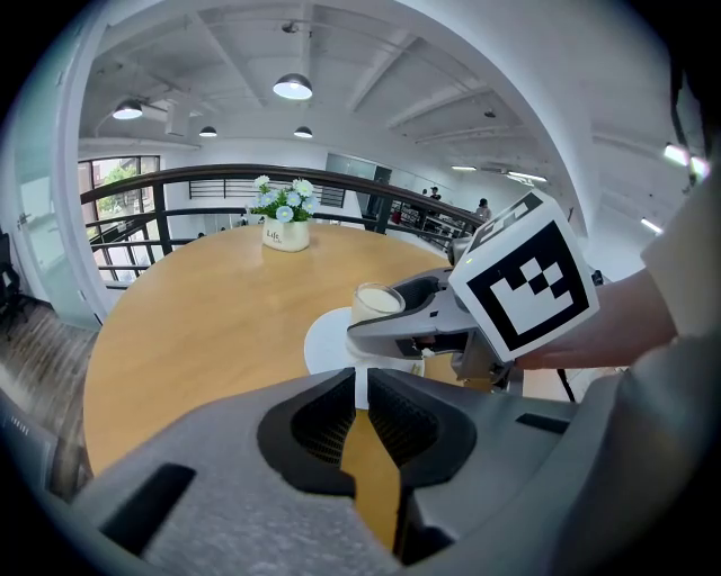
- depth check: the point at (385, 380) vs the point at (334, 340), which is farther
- the point at (334, 340)
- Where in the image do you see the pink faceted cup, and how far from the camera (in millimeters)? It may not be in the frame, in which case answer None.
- None
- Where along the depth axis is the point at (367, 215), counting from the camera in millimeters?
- approximately 5885 mm
